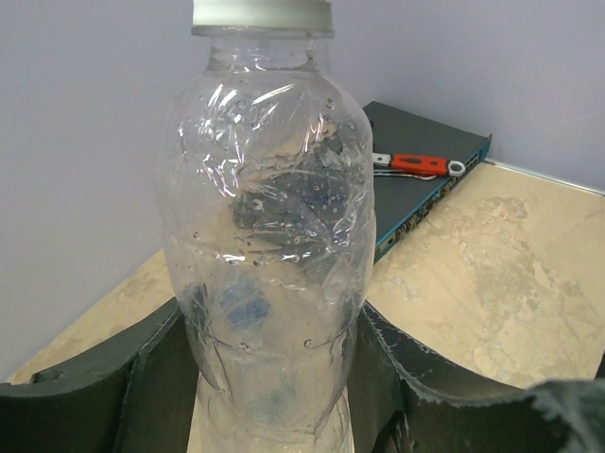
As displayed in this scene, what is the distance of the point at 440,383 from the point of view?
6.7cm

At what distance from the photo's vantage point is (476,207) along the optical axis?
74.3cm

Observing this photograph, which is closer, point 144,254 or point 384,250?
point 384,250

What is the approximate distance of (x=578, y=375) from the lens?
0.518 metres

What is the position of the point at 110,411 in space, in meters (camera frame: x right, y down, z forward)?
(-0.032, 0.031, 0.067)

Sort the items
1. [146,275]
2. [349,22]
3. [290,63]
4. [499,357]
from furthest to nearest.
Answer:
[349,22]
[146,275]
[499,357]
[290,63]

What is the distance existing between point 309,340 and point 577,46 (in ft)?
2.498

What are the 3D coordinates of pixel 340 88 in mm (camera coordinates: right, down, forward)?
(94, -344, 1016)

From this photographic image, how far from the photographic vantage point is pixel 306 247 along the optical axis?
0.092 meters

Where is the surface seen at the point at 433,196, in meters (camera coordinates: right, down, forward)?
(0.233, -0.053, 0.731)

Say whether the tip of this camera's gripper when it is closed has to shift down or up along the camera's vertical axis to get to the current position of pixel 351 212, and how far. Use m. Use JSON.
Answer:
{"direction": "up", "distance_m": 0.028}

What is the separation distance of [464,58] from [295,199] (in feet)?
2.655

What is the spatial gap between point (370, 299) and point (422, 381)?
58.8 cm

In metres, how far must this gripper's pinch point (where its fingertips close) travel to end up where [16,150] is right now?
0.572

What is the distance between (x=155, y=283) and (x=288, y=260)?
2.310 ft

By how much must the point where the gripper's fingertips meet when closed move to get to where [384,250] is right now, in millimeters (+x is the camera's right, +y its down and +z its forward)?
(147, 16, 542)

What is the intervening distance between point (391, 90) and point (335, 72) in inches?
6.26

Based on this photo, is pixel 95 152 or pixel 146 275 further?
pixel 146 275

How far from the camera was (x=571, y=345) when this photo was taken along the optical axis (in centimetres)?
54.4

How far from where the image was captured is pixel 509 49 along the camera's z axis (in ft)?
2.334

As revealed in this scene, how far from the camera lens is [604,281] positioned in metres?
0.601

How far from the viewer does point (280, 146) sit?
88 millimetres

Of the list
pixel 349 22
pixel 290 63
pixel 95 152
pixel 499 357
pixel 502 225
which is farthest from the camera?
pixel 349 22

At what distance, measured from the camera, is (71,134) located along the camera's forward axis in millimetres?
598

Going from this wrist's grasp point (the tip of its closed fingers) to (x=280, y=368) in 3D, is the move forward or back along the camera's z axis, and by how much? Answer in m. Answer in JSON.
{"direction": "back", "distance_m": 0.047}

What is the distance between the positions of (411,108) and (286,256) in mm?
906

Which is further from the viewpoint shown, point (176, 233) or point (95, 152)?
point (95, 152)
